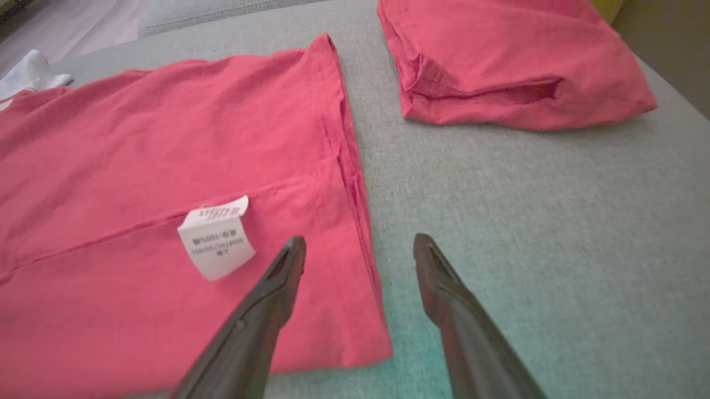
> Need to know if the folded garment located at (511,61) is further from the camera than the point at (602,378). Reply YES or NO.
YES.
